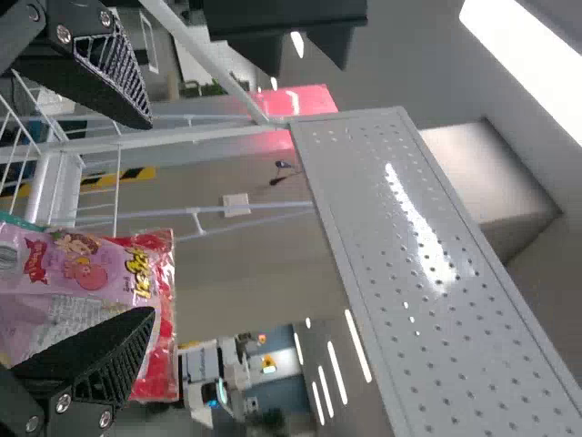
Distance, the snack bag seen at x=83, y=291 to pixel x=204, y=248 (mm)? Roughly 1319 millimeters in a straight line.
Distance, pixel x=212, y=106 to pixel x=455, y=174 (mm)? Roughly 1420 millimeters in a straight line.
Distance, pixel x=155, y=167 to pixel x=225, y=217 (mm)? Roughly 488 millimeters in a straight line.
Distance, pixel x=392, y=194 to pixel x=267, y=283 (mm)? Roughly 1230 millimeters in a straight line.
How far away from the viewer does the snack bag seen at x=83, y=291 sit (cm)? The snack bag seen at x=83, y=291 sits about 28.1 centimeters away.
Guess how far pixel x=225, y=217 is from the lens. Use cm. The camera is 167.2 centimeters from pixel x=225, y=217.
